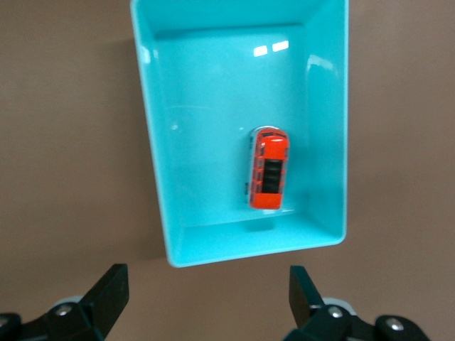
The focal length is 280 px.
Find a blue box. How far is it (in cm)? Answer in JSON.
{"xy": [229, 67], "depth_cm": 40.2}
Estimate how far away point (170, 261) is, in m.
0.346
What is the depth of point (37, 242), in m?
0.417
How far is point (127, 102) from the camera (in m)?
0.392
